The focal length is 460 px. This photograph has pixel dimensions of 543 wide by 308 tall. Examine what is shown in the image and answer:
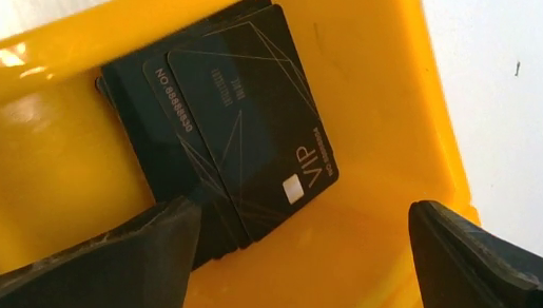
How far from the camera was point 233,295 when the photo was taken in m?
0.172

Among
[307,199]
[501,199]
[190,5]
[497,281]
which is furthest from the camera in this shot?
[501,199]

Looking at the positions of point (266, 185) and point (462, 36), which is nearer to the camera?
point (266, 185)

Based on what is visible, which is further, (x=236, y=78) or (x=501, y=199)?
(x=501, y=199)

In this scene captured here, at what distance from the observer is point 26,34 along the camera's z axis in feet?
0.280

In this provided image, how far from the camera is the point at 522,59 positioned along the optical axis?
0.340 m

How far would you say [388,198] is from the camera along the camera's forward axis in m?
0.183

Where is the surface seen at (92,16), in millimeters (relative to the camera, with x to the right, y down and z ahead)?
(-34, -27, 90)

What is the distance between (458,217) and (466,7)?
0.222 meters

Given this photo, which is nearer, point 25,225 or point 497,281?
point 497,281

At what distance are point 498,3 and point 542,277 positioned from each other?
0.293 m

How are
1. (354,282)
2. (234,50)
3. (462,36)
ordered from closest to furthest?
(354,282) < (234,50) < (462,36)

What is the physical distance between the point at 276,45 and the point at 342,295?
0.325 feet

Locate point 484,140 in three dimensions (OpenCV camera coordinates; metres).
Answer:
(0.156, -0.010, 0.321)

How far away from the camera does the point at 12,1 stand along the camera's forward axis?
0.149m

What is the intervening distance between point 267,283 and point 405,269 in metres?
0.051

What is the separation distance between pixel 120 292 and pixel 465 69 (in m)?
0.273

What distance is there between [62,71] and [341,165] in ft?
0.465

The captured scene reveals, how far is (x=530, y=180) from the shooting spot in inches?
14.61

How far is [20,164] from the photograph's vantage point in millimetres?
153

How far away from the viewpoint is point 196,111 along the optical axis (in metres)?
0.169

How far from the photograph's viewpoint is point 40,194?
6.21 inches

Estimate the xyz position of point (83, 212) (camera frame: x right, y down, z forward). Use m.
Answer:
(-0.066, 0.021, 0.166)
